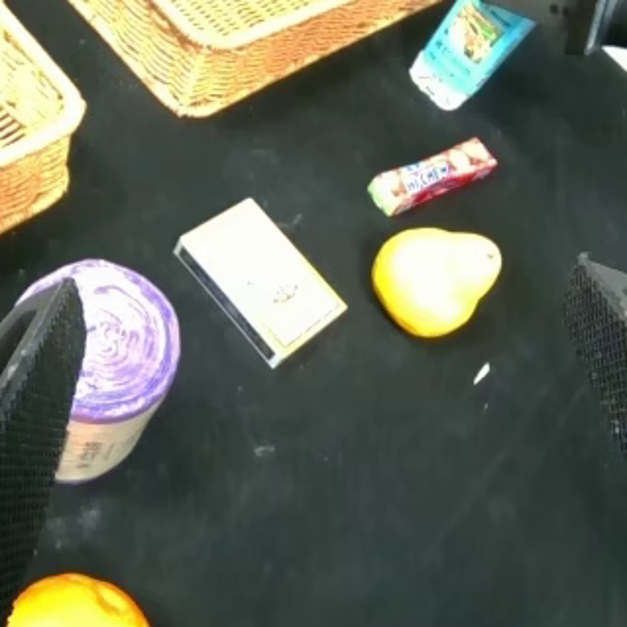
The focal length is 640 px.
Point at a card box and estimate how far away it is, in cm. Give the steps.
Pixel: (262, 282)
Edges: (210, 219), (310, 338)
Apparent span = sqrt((310 - 210)^2 + (338 - 219)^2) = 155 px
Physical span: about 9.6 cm
Depth = focal length * physical span / apparent span = 640 * 9.6 / 155 = 39.6 cm
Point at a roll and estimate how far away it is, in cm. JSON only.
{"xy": [109, 364], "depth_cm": 22.8}
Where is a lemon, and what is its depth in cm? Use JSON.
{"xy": [433, 282], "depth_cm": 40.0}
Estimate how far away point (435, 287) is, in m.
0.400
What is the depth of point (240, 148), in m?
0.453
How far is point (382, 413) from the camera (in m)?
0.396
